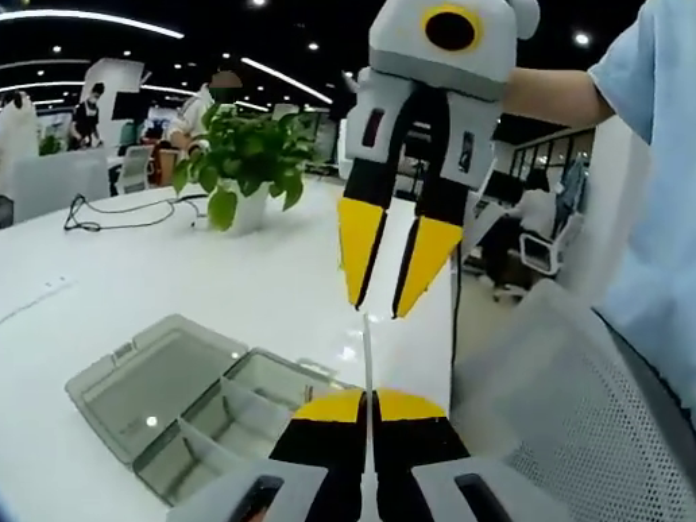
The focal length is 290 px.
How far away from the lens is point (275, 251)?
581 mm

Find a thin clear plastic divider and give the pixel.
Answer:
(368, 358)

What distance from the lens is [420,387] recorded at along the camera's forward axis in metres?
0.284

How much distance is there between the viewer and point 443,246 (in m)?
0.119

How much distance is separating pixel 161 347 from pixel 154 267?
0.250m

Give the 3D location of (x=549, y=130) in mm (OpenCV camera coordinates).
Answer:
(3710, -2483, 3913)

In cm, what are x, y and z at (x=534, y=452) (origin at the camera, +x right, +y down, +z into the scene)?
(15.5, 16.4, 16.1)

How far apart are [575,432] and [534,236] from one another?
7.887ft

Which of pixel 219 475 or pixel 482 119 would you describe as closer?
pixel 482 119

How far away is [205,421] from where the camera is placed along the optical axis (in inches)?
6.91

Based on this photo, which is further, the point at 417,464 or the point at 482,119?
the point at 482,119

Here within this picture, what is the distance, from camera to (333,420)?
8.1 centimetres

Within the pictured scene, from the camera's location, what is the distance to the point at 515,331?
263 mm

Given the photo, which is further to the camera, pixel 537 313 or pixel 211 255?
pixel 211 255

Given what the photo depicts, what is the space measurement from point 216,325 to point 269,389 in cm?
12.6

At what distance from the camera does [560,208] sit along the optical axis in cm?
204.5

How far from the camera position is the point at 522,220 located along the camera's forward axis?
2.169 metres

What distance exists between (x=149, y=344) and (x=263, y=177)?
464 mm
